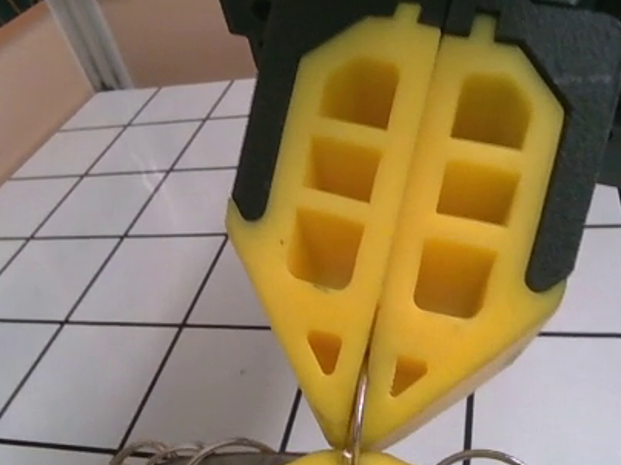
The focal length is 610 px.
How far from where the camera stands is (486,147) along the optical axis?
8.7 centimetres

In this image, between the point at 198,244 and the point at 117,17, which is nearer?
the point at 198,244

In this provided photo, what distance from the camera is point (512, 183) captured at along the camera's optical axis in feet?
0.29

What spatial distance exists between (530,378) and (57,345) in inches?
12.71

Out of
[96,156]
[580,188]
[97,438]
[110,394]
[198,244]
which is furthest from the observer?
[96,156]

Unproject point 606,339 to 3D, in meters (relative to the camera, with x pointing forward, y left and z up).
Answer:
(0.338, -0.170, -0.061)

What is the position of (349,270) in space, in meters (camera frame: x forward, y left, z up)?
(0.100, -0.006, -0.006)

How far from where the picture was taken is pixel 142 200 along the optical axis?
1.880ft

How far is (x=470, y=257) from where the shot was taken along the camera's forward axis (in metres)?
0.09

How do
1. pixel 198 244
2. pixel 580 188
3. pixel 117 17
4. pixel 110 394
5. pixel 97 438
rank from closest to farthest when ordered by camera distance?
1. pixel 580 188
2. pixel 97 438
3. pixel 110 394
4. pixel 198 244
5. pixel 117 17

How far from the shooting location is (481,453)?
0.925 feet

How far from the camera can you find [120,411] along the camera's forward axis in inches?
14.92

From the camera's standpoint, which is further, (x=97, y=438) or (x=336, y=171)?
(x=97, y=438)

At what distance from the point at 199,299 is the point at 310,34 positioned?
1.206 feet

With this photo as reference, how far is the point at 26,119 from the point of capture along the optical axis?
2.467 feet

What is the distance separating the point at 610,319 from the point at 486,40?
0.31m

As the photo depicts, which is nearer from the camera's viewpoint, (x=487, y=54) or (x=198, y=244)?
(x=487, y=54)

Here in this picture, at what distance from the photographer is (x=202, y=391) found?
377mm

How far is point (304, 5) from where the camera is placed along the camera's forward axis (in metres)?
0.10

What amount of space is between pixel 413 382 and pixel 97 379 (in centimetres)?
36.0

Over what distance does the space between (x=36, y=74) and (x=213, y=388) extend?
0.56 meters

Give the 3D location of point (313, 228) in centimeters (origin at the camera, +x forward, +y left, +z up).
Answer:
(9.5, -0.1, 0.1)

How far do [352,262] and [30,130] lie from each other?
74.2 centimetres
